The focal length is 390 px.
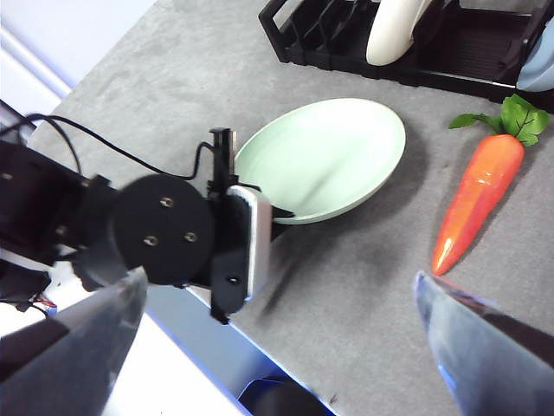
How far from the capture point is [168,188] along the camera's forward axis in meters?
0.22

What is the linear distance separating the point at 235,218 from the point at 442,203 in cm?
23.2

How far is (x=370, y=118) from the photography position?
433mm

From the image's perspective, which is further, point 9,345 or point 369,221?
point 369,221

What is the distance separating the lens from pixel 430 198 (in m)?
0.39

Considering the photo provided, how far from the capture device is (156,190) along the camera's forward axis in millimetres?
218

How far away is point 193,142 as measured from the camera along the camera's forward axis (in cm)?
57.9

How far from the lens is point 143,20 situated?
33.50 inches

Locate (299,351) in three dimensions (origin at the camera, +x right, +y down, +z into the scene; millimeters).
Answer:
(15, 136, 366)

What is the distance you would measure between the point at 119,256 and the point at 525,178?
1.153 ft

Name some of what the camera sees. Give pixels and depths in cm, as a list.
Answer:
- carrot [480, 199]: 34.4 cm
- cream-white plate [394, 29]: 37.6 cm
- rack [467, 52]: 45.4 cm

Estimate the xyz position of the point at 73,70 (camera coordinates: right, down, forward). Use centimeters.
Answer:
(-67.7, -43.7, 126.0)

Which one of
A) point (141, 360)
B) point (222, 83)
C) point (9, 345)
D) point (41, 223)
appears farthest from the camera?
point (222, 83)

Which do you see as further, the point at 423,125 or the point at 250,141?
the point at 250,141

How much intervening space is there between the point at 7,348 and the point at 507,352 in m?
0.11

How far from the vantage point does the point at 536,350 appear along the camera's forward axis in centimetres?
8.4

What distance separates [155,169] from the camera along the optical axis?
57.2 centimetres

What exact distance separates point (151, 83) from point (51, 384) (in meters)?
0.70
